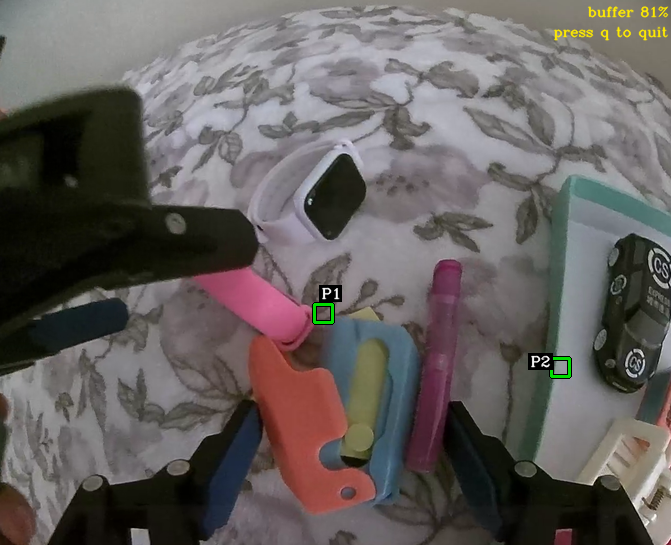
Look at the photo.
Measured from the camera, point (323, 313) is 5.6in away.
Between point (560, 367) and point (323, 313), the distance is 4.2in.
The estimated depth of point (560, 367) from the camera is 4.1in.
